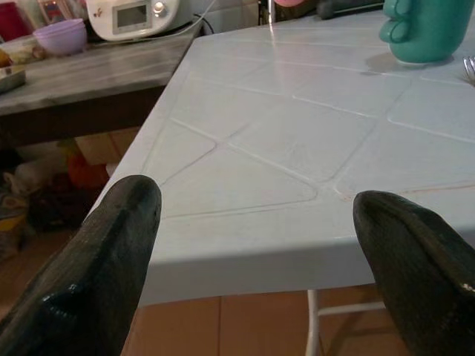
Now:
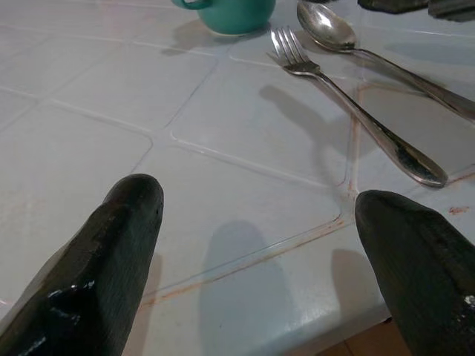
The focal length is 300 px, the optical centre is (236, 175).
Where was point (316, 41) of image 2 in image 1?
out of view
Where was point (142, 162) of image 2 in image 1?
[373, 132]
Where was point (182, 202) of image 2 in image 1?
[411, 153]
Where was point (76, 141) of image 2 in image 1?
[318, 118]
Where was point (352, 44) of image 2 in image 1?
out of view
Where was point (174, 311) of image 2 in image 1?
[426, 200]
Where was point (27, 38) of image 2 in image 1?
[251, 64]
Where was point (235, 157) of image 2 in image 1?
[446, 134]
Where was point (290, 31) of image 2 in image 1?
out of view
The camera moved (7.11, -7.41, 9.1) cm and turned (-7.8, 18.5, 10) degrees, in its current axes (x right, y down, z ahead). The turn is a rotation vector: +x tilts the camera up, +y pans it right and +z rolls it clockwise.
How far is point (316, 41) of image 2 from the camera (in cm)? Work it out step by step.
Same point in image 1: out of view, so can't triangulate
Depth: about 24.7 cm
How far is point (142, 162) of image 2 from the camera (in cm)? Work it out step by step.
Same point in image 1: (373, 132)
Lens distortion: small
Without the rotation = (373, 132) rotated by (7.8, -18.5, -10) degrees = (258, 80)
Shift in x = 258 - 142 = 116 px
Pixels from centre = 258 - 236 = 22 px
Depth = (focal length * move right - pixels from centre * move ahead) / shift = (300 * 7.11 - 22 * 9.1) / 116 = (2133 - 200.2) / 116 = 1932.8 / 116 = 16.7 cm
